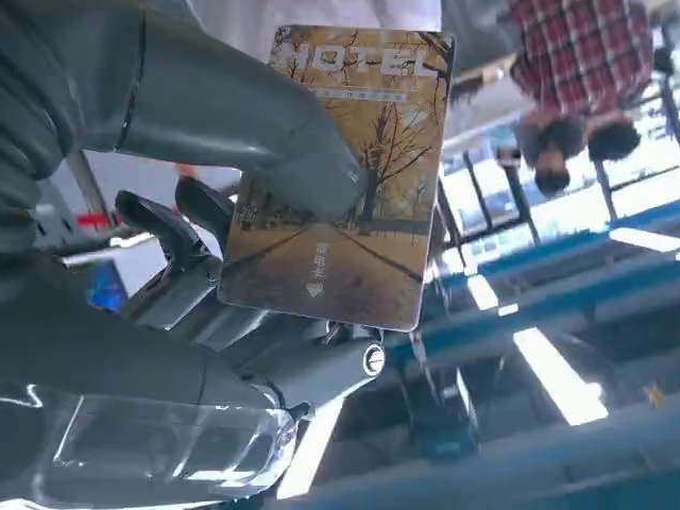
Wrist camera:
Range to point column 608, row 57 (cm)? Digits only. 167.8
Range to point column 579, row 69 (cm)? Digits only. 173.3
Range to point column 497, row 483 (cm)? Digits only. 221.2
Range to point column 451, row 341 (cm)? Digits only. 391.0
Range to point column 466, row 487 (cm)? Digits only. 225.3
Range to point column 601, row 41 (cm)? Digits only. 166.6
